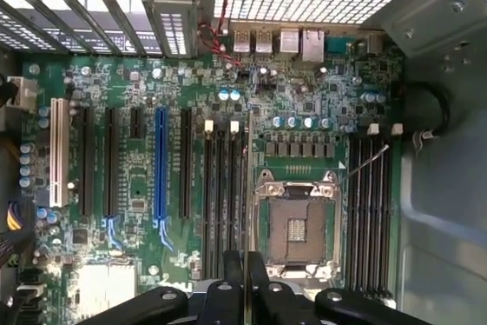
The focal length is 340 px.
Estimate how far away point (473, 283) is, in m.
0.218
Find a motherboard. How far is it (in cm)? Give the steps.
Location: (161, 165)
Opposite edges: (23, 196), (347, 176)
Size in the image = sqrt((347 - 23)**2 + (196 - 176)**2) = 325 px
True size ~ 27.3 cm
Distance = focal length * true size / size in the image = 340 * 27.3 / 325 = 28.6 cm
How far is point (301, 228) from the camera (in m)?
0.292
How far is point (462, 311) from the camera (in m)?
0.226
